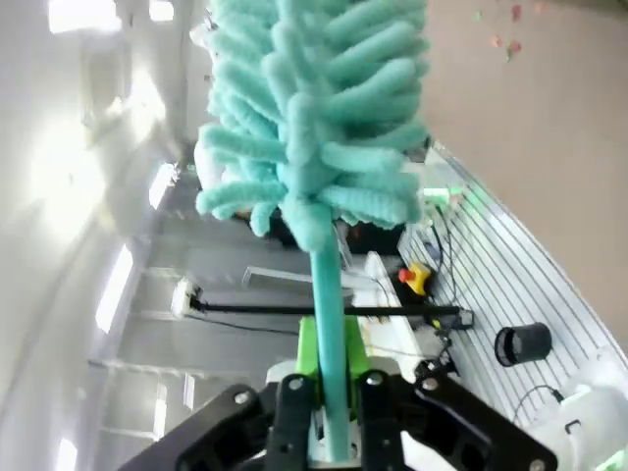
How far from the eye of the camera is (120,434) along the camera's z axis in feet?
6.627

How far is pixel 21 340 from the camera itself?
4.908 ft

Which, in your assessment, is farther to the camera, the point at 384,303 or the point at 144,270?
the point at 144,270

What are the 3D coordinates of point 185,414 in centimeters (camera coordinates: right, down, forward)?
(-96.9, 129.6, 232.0)

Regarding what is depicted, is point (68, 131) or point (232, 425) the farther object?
point (68, 131)

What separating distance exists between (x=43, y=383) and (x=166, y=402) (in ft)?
3.220

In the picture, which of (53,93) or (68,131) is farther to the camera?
(68,131)

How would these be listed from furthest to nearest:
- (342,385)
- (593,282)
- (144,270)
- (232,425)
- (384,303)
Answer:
(144,270), (384,303), (593,282), (342,385), (232,425)

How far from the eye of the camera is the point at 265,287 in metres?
1.012

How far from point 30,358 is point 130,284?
1.766 meters

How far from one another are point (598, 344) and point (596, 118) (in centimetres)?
38.3

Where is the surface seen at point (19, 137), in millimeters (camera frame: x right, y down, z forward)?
(-1672, -595, 1425)

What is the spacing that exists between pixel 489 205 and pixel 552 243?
376 millimetres

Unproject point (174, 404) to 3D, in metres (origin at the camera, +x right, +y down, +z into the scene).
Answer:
(-1.078, 1.245, 2.365)

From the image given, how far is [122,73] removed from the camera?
275.2cm

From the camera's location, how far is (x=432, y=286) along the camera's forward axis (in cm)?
104.1

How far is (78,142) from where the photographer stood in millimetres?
2157

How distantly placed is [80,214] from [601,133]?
9.714 ft

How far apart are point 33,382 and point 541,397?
247.7 cm

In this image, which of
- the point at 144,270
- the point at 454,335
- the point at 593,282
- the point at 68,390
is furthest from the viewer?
the point at 144,270

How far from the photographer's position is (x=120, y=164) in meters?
3.091

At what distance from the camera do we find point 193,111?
5.741 metres

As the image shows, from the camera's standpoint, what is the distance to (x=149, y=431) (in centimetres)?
211.8
